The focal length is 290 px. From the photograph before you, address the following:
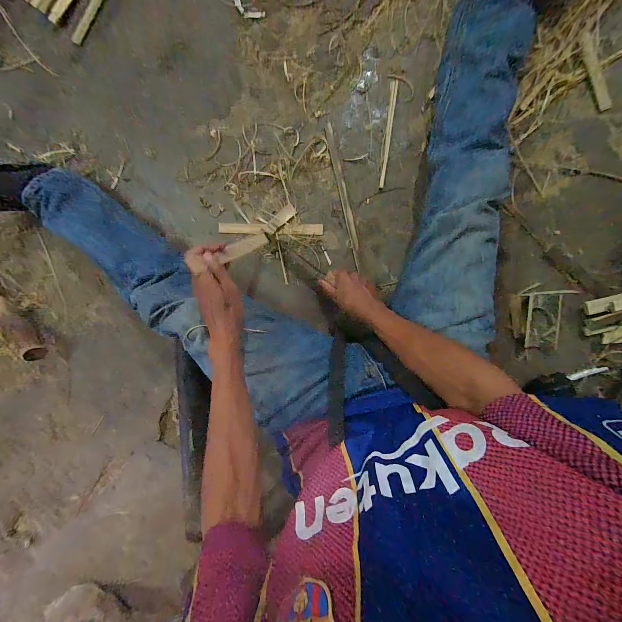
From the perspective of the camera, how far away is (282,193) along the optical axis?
2.114 ft

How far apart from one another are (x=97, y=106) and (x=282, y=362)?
0.746 m

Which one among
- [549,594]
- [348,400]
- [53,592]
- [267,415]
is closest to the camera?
[549,594]

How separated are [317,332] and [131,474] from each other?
2.182 ft

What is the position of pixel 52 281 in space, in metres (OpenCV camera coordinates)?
(-0.637, -0.072, 0.708)

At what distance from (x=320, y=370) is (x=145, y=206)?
0.558 m

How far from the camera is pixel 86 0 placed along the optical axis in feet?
2.119

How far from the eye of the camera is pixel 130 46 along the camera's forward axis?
65.3cm

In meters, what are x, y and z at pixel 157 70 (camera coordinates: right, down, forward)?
(-0.348, -0.544, 0.649)

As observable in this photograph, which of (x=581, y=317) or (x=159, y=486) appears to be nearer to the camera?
(x=581, y=317)

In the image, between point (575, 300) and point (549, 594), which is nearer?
point (549, 594)

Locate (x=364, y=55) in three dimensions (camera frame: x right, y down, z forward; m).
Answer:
(0.114, -0.545, 0.611)

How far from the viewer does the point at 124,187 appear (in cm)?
66.2

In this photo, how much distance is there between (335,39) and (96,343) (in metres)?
0.889

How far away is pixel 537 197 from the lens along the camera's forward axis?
24.20 inches

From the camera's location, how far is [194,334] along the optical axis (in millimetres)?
487

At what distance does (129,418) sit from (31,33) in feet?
3.036

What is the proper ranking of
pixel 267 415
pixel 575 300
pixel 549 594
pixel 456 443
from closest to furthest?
pixel 549 594 → pixel 456 443 → pixel 267 415 → pixel 575 300

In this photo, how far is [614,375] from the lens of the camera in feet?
2.009

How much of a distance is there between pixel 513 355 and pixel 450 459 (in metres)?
0.515

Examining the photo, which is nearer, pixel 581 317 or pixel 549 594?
pixel 549 594

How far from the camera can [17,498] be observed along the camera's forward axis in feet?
2.503

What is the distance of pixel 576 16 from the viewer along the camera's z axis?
0.546 meters
